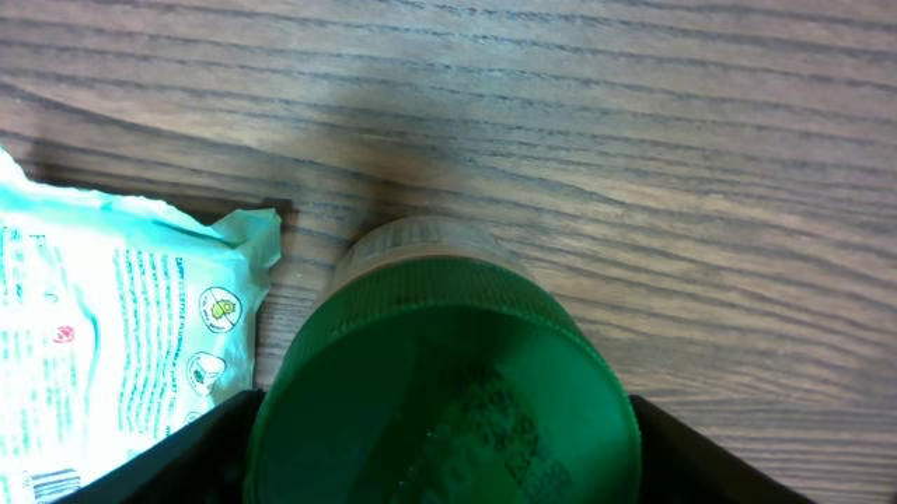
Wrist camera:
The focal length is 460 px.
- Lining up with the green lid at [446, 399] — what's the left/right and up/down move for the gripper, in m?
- 0.00 m right; 0.02 m up
